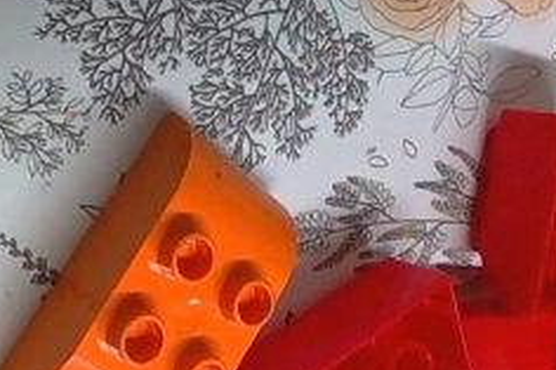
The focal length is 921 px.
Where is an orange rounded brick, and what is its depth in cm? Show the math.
Pixel: (146, 300)
Opposite edges: (73, 253), (240, 364)
Apparent size = √((240 − 73)² + (364 − 253)²) = 201 px
Physical size ≈ 3.6 cm
Depth = focal length × physical size / apparent size = 921 × 3.6 / 201 = 16.5 cm
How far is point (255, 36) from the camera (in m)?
0.187
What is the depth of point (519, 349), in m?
0.217
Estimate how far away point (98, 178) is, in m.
0.170
